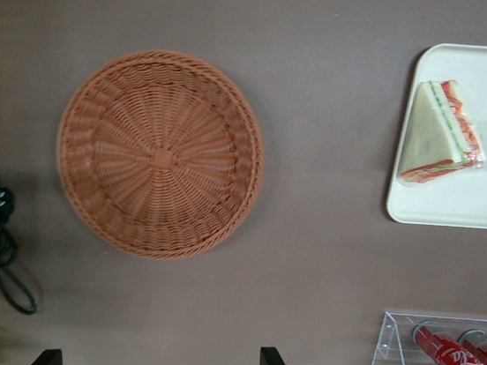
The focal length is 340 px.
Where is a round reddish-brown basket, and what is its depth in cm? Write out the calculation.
Position in the image: (160, 147)
Opposite edges: (160, 50), (160, 257)
Size in the image = 257 − 50 = 207 px
Physical size ≈ 29.1 cm
Distance = focal length × physical size / size in the image = 340 × 29.1 / 207 = 47.8 cm
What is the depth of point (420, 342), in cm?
59.6
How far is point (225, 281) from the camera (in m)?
0.591
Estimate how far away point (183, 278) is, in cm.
59.0
